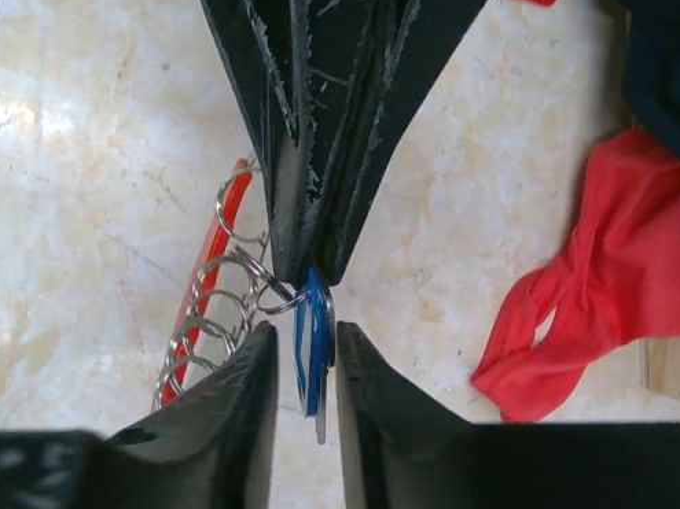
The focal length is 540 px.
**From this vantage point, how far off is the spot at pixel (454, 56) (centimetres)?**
35.3 centimetres

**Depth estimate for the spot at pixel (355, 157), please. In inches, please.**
4.3 inches

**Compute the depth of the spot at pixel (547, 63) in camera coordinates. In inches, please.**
14.9 inches

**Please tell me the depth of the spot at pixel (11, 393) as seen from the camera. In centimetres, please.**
28.2 centimetres

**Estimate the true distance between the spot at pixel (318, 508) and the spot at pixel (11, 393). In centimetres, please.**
19.9 centimetres

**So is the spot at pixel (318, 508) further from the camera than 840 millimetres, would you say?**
nope

